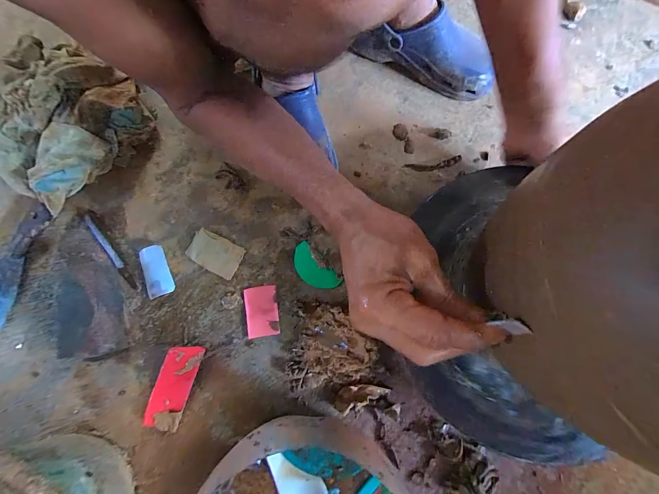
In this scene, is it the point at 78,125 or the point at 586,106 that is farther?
the point at 586,106

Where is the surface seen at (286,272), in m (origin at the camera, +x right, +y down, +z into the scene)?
(-0.065, 0.038, 0.457)

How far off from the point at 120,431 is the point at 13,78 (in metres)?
0.532

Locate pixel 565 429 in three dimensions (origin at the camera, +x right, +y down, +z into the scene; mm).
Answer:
(244, 189, 312)

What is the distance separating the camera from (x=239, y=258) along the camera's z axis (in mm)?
459

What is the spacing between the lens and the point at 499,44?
339 millimetres

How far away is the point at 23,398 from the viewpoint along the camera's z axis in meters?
0.411

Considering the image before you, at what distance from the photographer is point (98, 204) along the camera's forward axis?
1.525 feet

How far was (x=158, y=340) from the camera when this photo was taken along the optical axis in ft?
1.426

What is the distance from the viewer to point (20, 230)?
44.1 cm

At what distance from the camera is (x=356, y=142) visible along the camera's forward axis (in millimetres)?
505

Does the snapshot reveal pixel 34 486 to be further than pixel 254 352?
No

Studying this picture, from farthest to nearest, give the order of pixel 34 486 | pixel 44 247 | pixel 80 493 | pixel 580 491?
pixel 44 247 → pixel 580 491 → pixel 80 493 → pixel 34 486

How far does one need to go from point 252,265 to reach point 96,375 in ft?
0.851

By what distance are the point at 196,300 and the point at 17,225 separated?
0.288 m

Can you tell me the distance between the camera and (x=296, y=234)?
18.38 inches

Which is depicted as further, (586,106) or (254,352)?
(586,106)

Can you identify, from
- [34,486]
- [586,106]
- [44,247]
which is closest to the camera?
[34,486]

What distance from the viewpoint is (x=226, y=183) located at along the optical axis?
1.584ft

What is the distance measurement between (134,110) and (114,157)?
80 mm

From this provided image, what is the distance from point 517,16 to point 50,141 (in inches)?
23.32

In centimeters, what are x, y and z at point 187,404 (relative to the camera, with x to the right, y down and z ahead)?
(-19.4, 21.5, 41.2)

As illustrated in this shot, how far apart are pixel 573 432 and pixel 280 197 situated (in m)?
0.455
